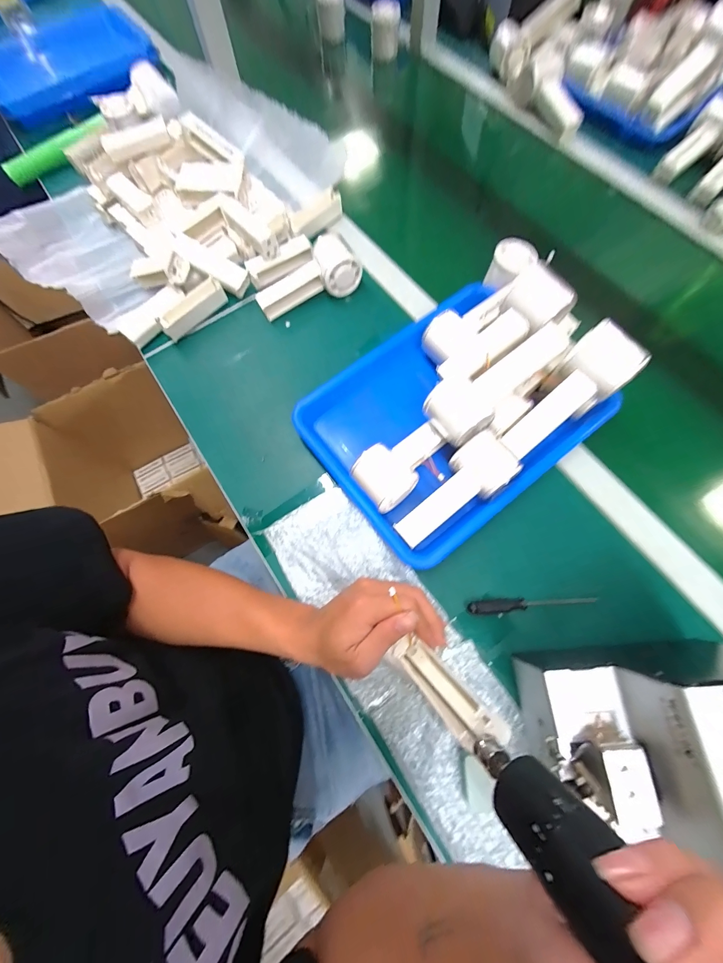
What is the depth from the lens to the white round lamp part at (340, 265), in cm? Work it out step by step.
Edge pixels: (326, 233), (348, 296)
Actual size across the line of sight ~ 9.9 cm
Size in the image = sqrt((348 - 326)**2 + (296 - 233)**2) = 67 px
Focal length ~ 340 px
Distance from the camera = focal length * actual size / size in the image = 340 * 9.9 / 67 = 50.2 cm
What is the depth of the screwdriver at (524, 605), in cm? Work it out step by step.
Edge pixels: (466, 609), (595, 602)
Actual size across the line of sight ~ 13.9 cm
Size in the image = sqrt((595 - 466)**2 + (609 - 602)**2) = 129 px
Distance from the camera = focal length * actual size / size in the image = 340 * 13.9 / 129 = 36.6 cm
